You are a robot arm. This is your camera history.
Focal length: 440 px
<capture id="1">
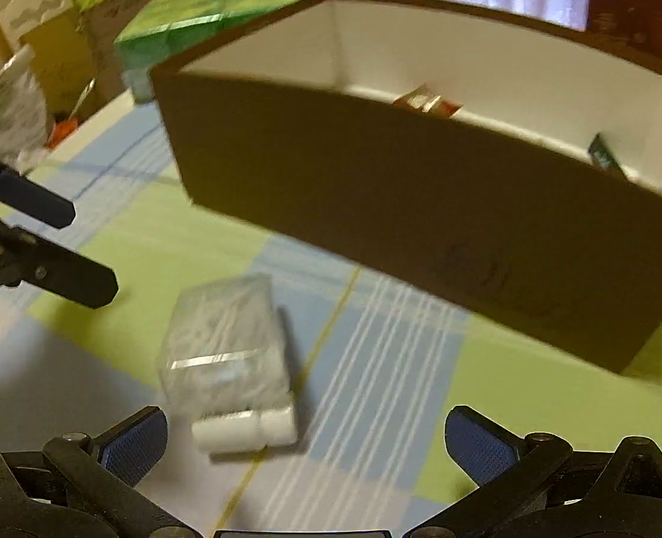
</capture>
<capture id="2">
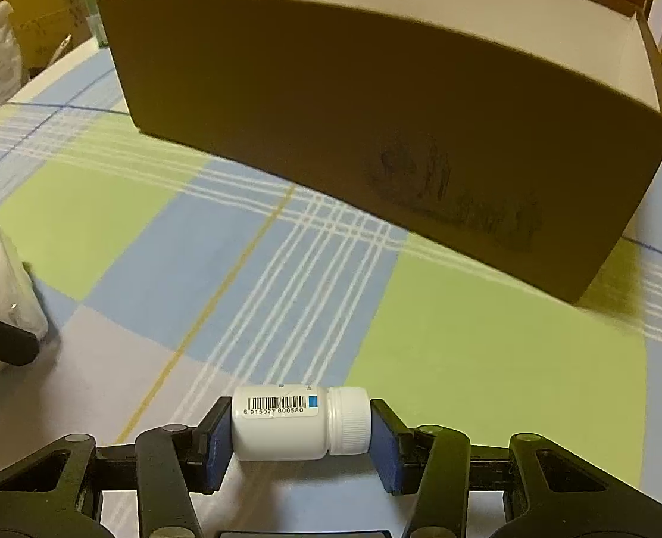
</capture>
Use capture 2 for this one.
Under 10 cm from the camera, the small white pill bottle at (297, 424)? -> No.
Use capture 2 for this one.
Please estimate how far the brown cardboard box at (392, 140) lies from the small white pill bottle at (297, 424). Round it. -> My estimate is 14 cm.
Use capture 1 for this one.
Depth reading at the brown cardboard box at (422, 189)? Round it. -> About 21 cm.
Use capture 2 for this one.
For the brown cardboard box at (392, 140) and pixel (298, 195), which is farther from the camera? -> It's pixel (298, 195).
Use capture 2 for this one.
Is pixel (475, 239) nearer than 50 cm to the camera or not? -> Yes.
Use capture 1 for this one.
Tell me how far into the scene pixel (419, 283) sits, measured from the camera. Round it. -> 26 cm, roughly.
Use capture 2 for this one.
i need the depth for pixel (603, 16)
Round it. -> The camera is 27 cm from pixel (603, 16).
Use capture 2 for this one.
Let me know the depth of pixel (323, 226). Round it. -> The depth is 24 cm.
